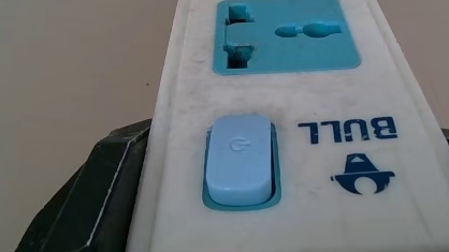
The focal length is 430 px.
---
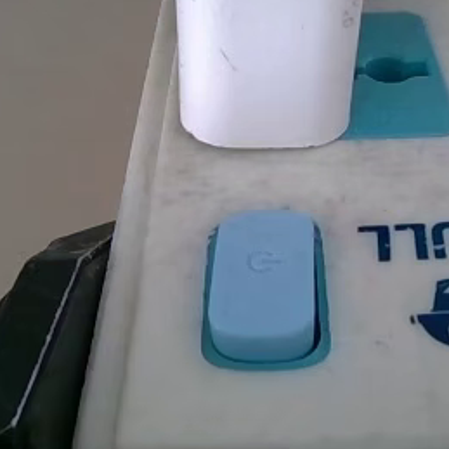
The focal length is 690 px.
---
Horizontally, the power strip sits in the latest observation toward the right.
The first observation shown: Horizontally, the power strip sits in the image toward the right.
